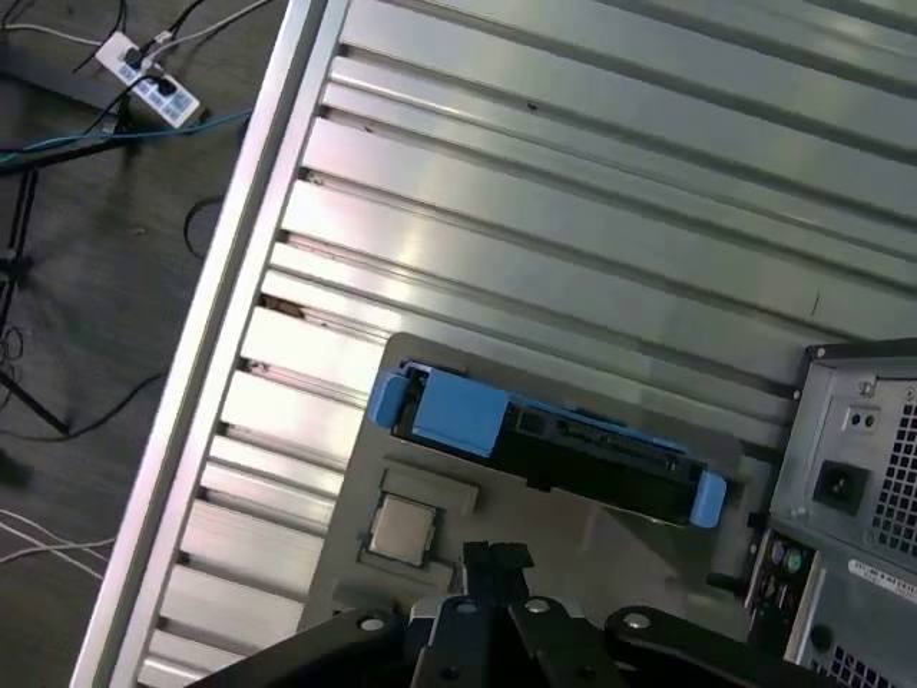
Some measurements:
If this photo were mirrored left-to-right, would the chip at 399,529 then appear to the right of the disk? Answer: yes
If a scanner moves across this frame left to right, which of the disk or the chip at 399,529 gets scanned earlier? Answer: the chip
If the chip at 399,529 and the disk swapped places, would the chip at 399,529 look bigger to the camera afterward? Answer: yes
